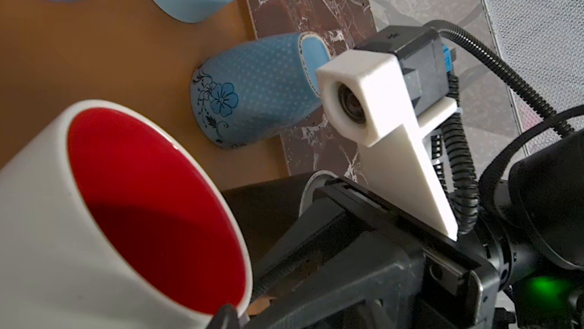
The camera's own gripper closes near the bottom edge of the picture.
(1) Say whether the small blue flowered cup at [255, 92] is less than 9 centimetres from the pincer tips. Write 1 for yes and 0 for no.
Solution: 0
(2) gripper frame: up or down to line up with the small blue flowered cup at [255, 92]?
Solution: down
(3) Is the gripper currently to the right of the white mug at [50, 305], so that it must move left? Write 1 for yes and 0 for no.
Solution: 1
